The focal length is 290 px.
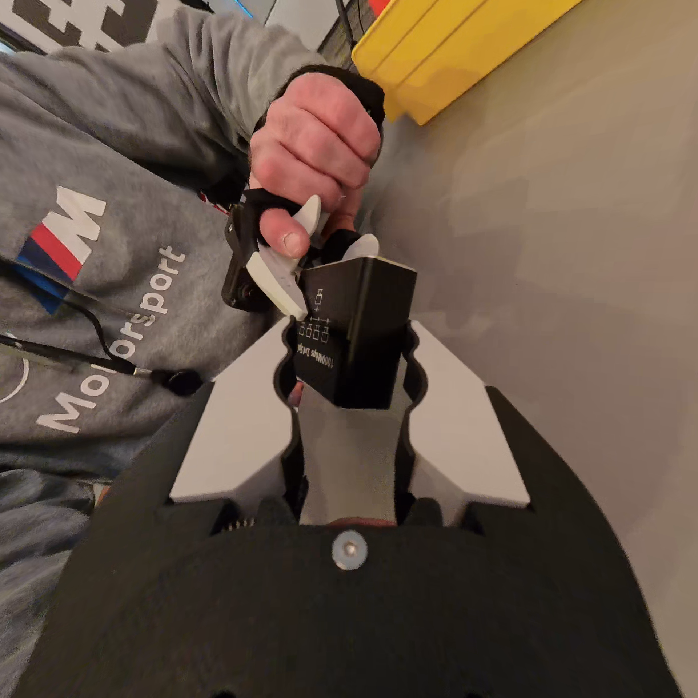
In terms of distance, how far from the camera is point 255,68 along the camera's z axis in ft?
0.938

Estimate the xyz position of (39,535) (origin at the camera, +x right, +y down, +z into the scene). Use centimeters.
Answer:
(-25.3, 15.2, 23.9)

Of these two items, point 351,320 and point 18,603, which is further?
point 18,603

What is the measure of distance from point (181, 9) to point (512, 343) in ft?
1.701

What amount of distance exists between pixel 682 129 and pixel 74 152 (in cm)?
50.8

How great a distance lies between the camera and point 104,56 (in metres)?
0.332

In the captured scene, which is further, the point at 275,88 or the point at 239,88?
the point at 239,88

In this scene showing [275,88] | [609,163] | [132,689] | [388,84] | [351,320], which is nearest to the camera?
[132,689]

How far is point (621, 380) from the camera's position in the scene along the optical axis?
13.3cm

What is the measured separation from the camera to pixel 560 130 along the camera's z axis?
199 mm

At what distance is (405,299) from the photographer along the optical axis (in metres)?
0.123

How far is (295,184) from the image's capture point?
0.581 feet

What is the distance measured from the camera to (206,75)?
335 mm

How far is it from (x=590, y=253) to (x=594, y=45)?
0.167 m

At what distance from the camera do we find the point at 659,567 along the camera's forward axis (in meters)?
0.108

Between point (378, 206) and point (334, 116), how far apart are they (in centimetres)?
18.3

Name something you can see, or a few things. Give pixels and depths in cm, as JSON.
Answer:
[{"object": "table", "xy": [566, 302], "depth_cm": 16.1}, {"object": "switch", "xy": [355, 332], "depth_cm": 11.9}]

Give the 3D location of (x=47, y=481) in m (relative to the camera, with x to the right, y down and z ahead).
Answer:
(-0.291, 0.127, 0.282)
